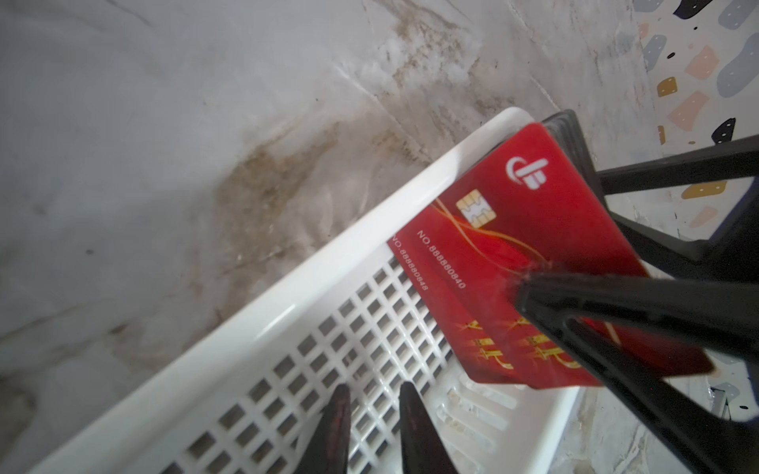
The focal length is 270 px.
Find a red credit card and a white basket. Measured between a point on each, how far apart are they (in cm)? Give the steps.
Red credit card: pixel (520, 218), depth ≈ 7.6 cm
White basket: pixel (225, 415), depth ≈ 7.7 cm
Gap across the image ≈ 10.0 cm
Depth gap = 7.7 - 7.6 = 0.1 cm
Distance = sqrt(gap across the image^2 + depth gap^2) = sqrt(10.0^2 + 0.1^2) = 10.0 cm
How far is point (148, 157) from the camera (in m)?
0.074
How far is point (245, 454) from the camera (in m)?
0.078
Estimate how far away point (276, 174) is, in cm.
9.0
